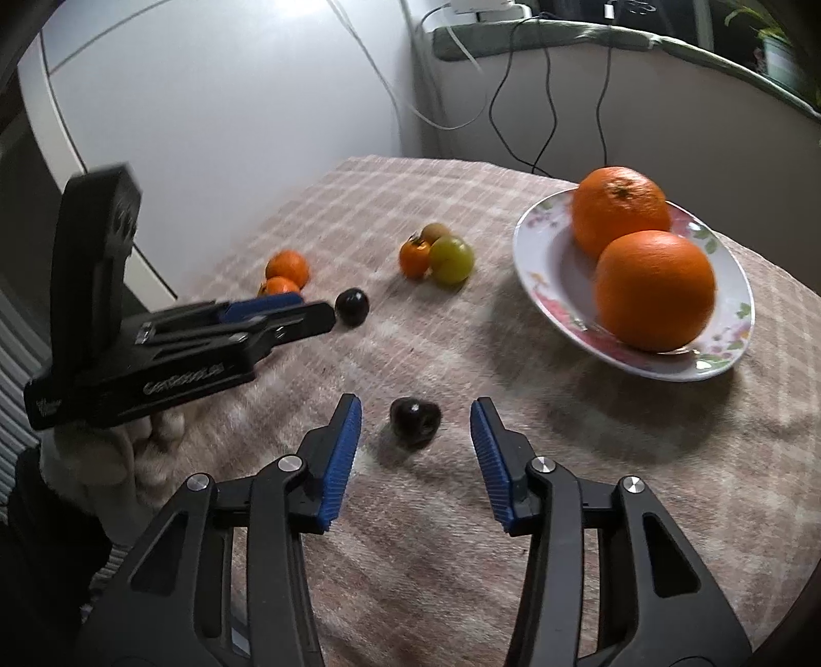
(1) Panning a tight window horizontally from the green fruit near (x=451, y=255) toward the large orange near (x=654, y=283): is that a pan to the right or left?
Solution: right
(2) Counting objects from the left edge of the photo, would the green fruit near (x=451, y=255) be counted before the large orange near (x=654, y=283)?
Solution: yes
